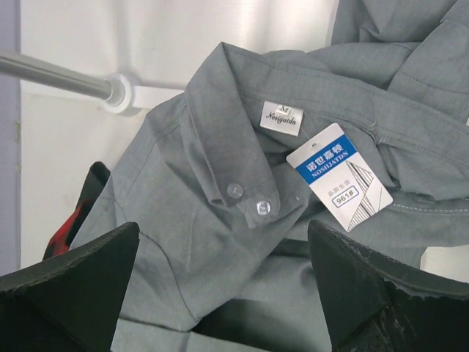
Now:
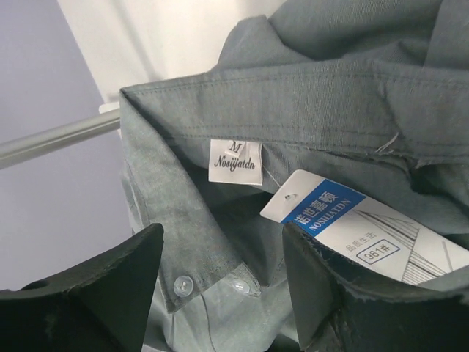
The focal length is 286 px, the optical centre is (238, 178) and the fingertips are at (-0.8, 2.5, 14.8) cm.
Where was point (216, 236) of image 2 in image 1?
[263, 161]
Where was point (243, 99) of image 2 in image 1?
[297, 83]
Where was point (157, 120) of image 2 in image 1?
[235, 73]
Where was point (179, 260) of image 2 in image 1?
[231, 172]
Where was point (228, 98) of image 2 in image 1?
[286, 80]
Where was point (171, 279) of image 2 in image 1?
[223, 184]
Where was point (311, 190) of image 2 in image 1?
[331, 141]
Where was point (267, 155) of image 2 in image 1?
[306, 118]
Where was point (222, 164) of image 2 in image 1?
[271, 117]
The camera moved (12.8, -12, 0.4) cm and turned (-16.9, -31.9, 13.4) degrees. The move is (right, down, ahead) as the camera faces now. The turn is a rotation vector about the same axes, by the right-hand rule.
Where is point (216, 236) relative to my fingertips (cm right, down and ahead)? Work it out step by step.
Same point in image 1: (263, 161)
Lens distortion: small
Without the rotation = (263, 161) rotated by (16.9, 31.9, -13.4) degrees = (443, 24)
Disparity in x = 443 - 216 = 227 px
Pixels from centre = 443 - 238 = 205 px
Depth = (focal length * move right - pixels from centre * move ahead) / disparity = (286 * 12.8 - 205 * 0.4) / 227 = (3660.8 - 82) / 227 = 3578.8 / 227 = 15.8 cm
Right of the camera = (x - centre x) * depth / focal length = (216 - 238) * 15.8 / 286 = -1.2 cm
Down from the camera = (y - centre y) * depth / focal length = (236 - 178) * 15.8 / 286 = 3.2 cm
Offset = (right, down, depth) - fingertips = (-1.2, 3.2, 15.8) - (-0.8, 2.5, 14.8) = (-0.4, 0.7, 1.0) cm
Would the fingertips close on that exact spot? maybe
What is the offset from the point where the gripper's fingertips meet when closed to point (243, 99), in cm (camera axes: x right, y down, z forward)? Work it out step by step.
Same point in image 1: (297, 83)
Lens distortion: small
Without the rotation = (297, 83) rotated by (16.9, 31.9, -13.4) degrees = (491, -130)
Disparity in x = 491 - 243 = 248 px
Pixels from centre = 491 - 238 = 253 px
Depth = (focal length * move right - pixels from centre * move ahead) / disparity = (286 * 12.8 - 253 * 0.4) / 248 = (3660.8 - 101.2) / 248 = 3559.6 / 248 = 14.4 cm
Right of the camera = (x - centre x) * depth / focal length = (243 - 238) * 14.4 / 286 = 0.3 cm
Down from the camera = (y - centre y) * depth / focal length = (99 - 178) * 14.4 / 286 = -4.0 cm
Offset = (right, down, depth) - fingertips = (0.3, -4.0, 14.4) - (-0.8, 2.5, 14.8) = (1.1, -6.5, -0.4) cm
Would the fingertips close on that exact spot? no
